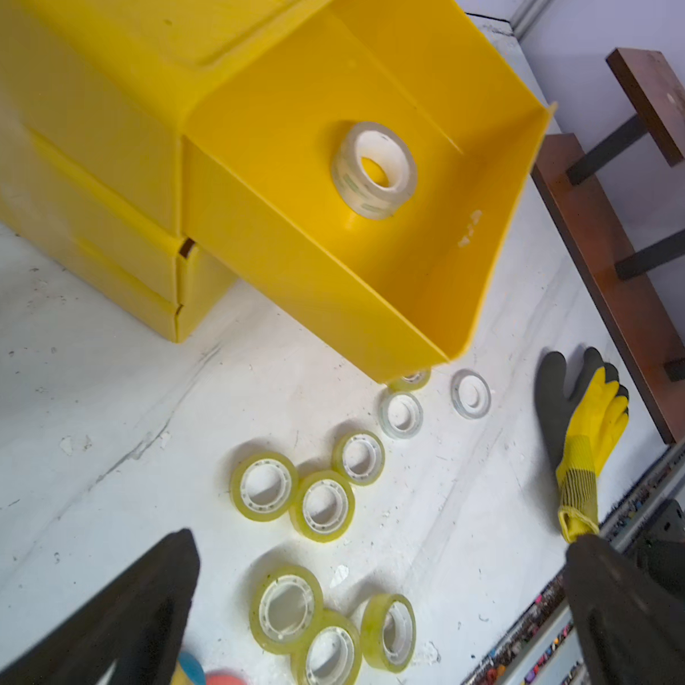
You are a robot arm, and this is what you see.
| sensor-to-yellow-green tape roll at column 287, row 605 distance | 28.0 centimeters |
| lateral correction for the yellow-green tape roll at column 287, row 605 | Left |
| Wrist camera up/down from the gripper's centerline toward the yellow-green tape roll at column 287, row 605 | Down |
